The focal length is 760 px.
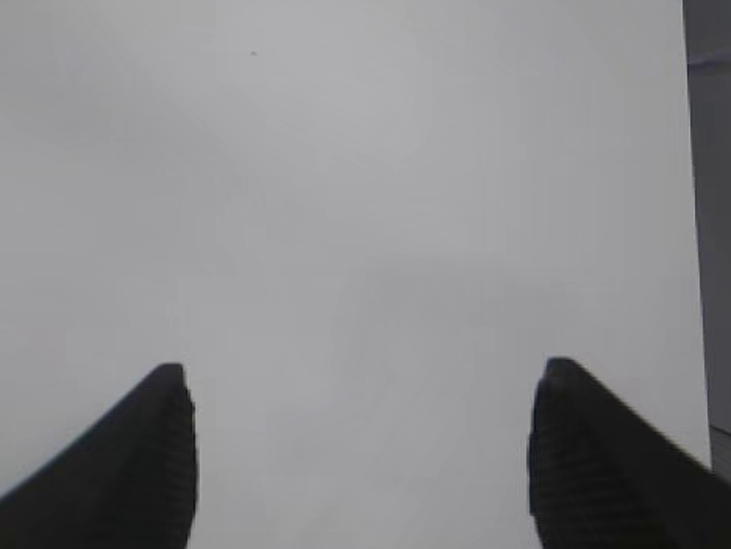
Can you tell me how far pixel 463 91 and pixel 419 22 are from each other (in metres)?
0.04

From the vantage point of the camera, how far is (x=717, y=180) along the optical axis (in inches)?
20.57

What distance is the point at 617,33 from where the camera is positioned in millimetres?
371

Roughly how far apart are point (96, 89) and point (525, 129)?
0.19 m

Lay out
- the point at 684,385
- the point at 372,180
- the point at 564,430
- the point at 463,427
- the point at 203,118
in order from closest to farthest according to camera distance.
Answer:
1. the point at 564,430
2. the point at 203,118
3. the point at 372,180
4. the point at 463,427
5. the point at 684,385

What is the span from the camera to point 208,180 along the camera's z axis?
1.042ft

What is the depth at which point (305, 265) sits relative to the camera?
1.099 feet

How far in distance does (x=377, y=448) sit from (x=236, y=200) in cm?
12.9

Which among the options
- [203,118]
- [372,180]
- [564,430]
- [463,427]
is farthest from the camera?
[463,427]

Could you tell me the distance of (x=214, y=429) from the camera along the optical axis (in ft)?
1.09

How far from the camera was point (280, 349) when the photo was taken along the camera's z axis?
0.34 meters

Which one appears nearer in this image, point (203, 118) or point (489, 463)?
point (203, 118)

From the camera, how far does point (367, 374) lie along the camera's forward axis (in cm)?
35.0

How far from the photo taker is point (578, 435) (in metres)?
0.10

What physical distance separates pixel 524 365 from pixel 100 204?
0.683ft

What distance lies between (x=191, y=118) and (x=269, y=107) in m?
0.03

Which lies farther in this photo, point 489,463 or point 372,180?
point 489,463

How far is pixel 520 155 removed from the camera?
362 mm

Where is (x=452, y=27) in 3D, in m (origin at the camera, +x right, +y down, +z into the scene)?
(0.040, -0.113, 0.344)

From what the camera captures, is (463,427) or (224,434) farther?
(463,427)

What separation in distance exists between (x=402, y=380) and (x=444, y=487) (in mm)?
56

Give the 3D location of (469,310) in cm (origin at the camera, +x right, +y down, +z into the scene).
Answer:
(4.9, 1.7, 36.3)

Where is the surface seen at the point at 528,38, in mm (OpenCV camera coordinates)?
(77, -112, 356)
